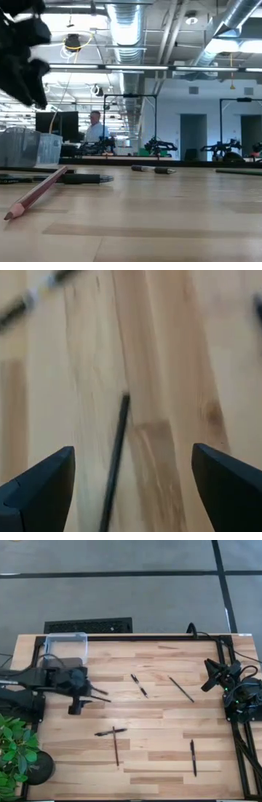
What's the remaining forward stroke to the thin dark pencil at (113, 467)? Roughly is fine.
Answer: 98 mm
Which way is the thin dark pencil at (113, 467) from the fingertips, left or right, and how far? Roughly is fine.
Answer: Left: 5 mm
To aim straight at the thin dark pencil at (113, 467), how far up or down in the gripper's frame should the gripper travel? Roughly is fine.
Answer: Down: 67 mm
